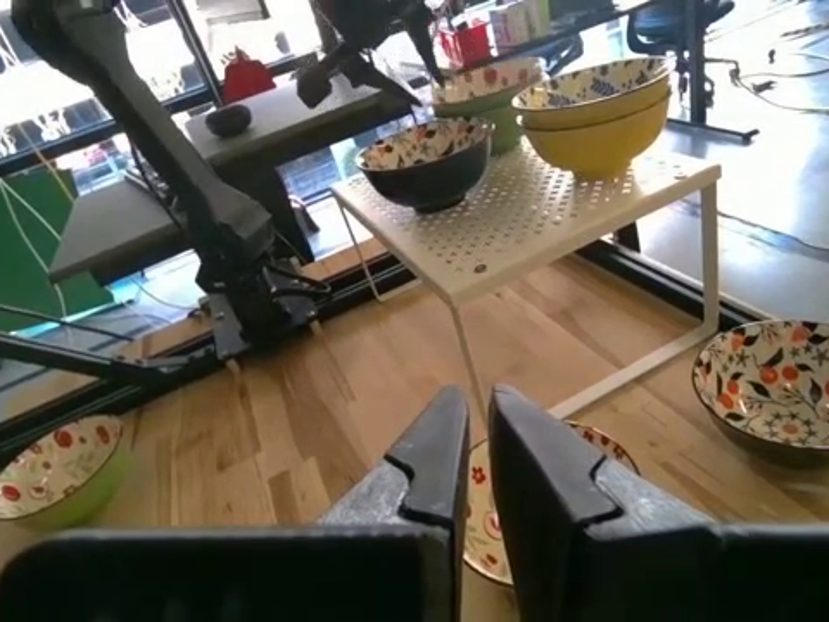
> Without touching the camera, which way should the glossy round yellow-patterned bowl at (593, 149) be moved sideways so that it's centred horizontally in the frame?
left
> Which direction, right or left, would a robot push the mini bowl at (423, 165) to get it to the glossy round yellow-patterned bowl at (593, 149)?
right
> Does a forward move of 10 cm take the gripper's fingertips past the mini bowl at (423, 165)?
no
> Does a forward translation of 50 cm leave the gripper's fingertips short of the point level with the glossy round yellow-patterned bowl at (593, 149)?
no
> For the gripper to back away from the glossy round yellow-patterned bowl at (593, 149), is the correct image-space direction up or down?
down
